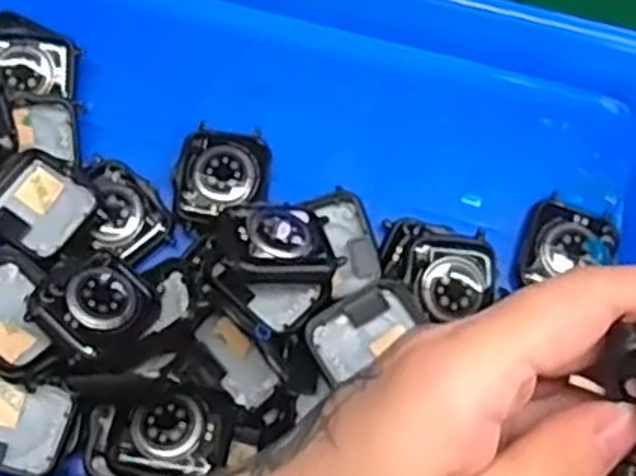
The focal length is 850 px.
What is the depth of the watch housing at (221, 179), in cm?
35.0
